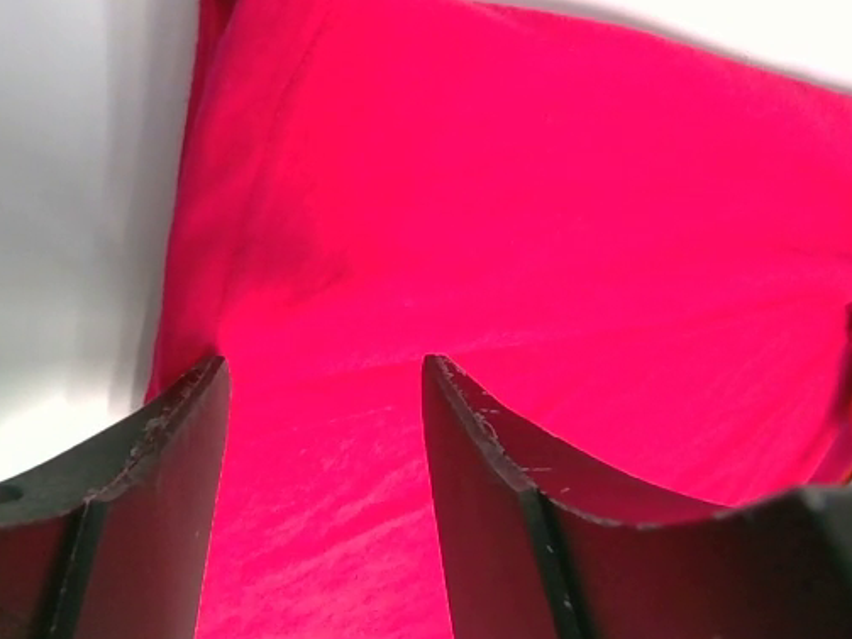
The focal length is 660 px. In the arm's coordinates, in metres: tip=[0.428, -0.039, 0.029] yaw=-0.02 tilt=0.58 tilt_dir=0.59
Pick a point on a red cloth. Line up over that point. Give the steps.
Red cloth: pixel (607, 216)
Going straight down, the gripper lands at: (299, 346)
Gap right in the image ≈ 0.103 m
Gap up in the image ≈ 0.008 m
Image right, in the arm's axes = (cos(yaw), sin(yaw)) = (cos(-0.02), sin(-0.02)) = (1.000, -0.020)
Image up, in the arm's axes = (-sin(yaw), cos(yaw)) = (0.020, 1.000)
Move = gap right · image right + gap up · image up = 0.103 · (1.000, -0.020) + 0.008 · (0.020, 1.000) = (0.103, 0.006) m
New position = tip + move = (0.428, -0.039) + (0.103, 0.006) = (0.531, -0.033) m
Distance to move = √(0.103² + 0.006²) = 0.103 m
Lined up before moving (within 0.02 m)? 0.103 ≥ 0.02, so no
